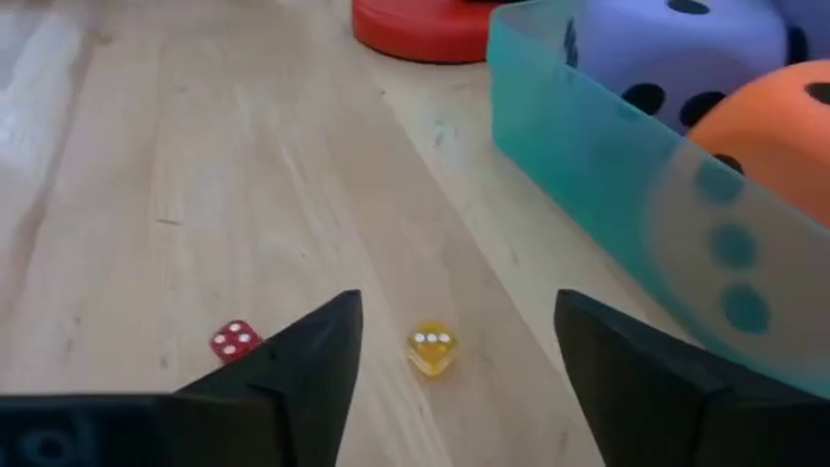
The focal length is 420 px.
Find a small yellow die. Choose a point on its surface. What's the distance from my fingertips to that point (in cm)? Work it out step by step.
Where the fingertips would meet: at (457, 306), depth ≈ 10.9 cm
Small yellow die: at (431, 341), depth ≈ 16.0 cm
Forward = object depth - fingertip depth = 16.0 - 10.9 = 5.1 cm
Right of the fingertips ≈ -0.5 cm
Down from the fingertips ≈ 2.2 cm
Distance = sqrt(forward^2 + right^2 + down^2) = sqrt(5.1^2 + (-0.5)^2 + 2.2^2) = 5.6 cm
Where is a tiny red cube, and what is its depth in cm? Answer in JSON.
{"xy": [235, 339], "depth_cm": 15.8}
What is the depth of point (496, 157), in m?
0.24
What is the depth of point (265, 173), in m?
0.23
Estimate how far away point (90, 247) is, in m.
0.19
